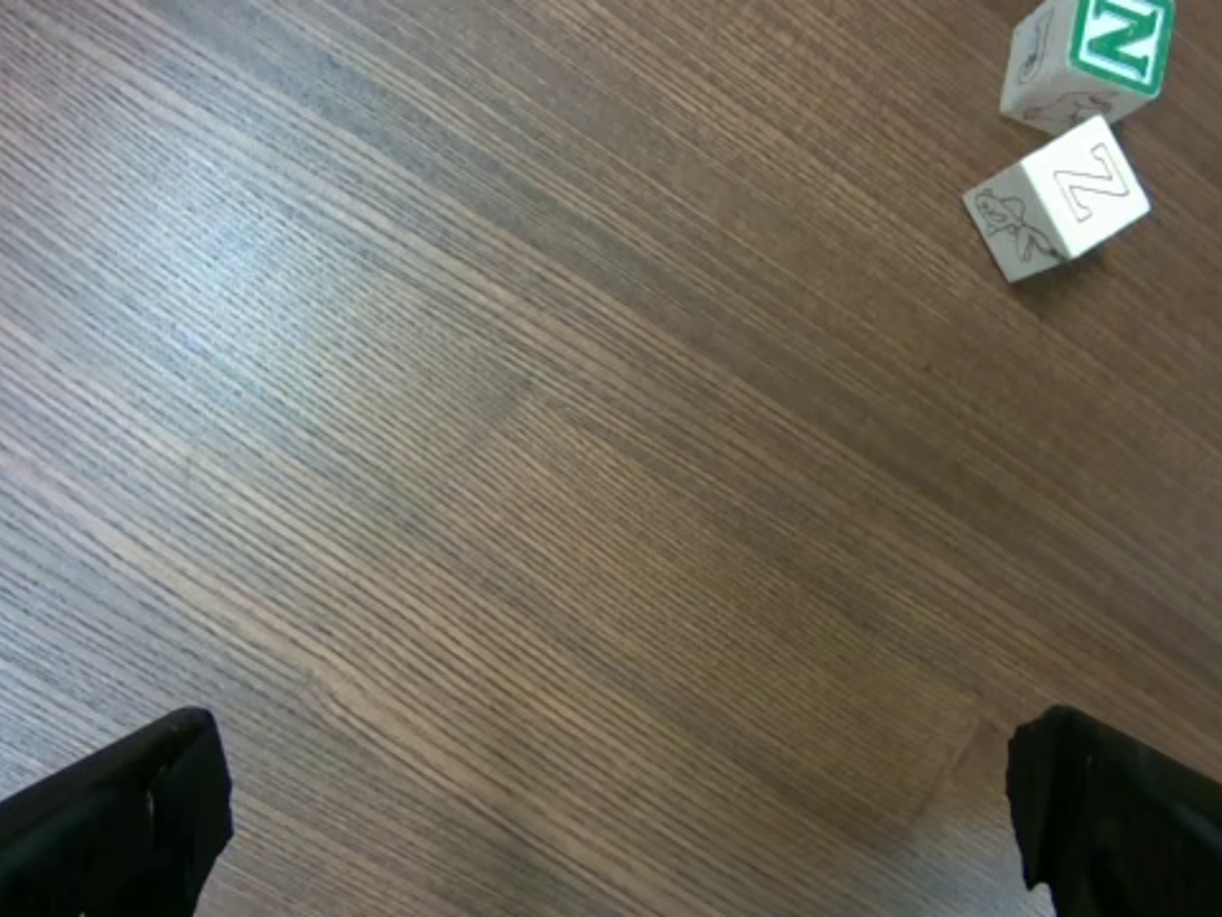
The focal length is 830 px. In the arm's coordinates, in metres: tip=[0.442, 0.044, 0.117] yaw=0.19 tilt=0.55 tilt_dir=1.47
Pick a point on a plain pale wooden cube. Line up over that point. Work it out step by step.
Plain pale wooden cube: pixel (1065, 199)
Going straight down, the gripper lands at: (546, 615)
Offset right in the picture: about 0.136 m
Offset up in the picture: about 0.115 m
Picture right, in the arm's axes = (cos(yaw), sin(yaw)) = (cos(0.19), sin(0.19)) = (0.982, 0.189)
Picture up, in the arm's axes = (-sin(yaw), cos(yaw)) = (-0.189, 0.982)
Move = offset right * picture right + offset up * picture up = 0.136 * (0.982, 0.189) + 0.115 * (-0.189, 0.982) = (0.112, 0.139) m
Target = tip + move = (0.442, 0.044) + (0.112, 0.139) = (0.554, 0.183) m
Length of the move = sqrt(0.112^2 + 0.139^2) = 0.179 m
Already lined up (within 0.02 m)? 0.179 >= 0.02, so no
